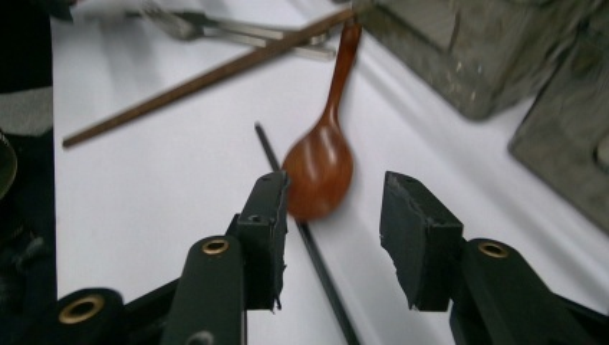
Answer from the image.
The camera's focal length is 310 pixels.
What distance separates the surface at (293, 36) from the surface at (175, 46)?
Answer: 11.7 centimeters
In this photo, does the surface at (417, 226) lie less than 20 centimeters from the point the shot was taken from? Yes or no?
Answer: yes
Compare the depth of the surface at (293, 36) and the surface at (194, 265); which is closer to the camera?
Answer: the surface at (194, 265)
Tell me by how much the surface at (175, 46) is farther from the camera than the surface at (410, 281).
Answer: 20.9 centimeters
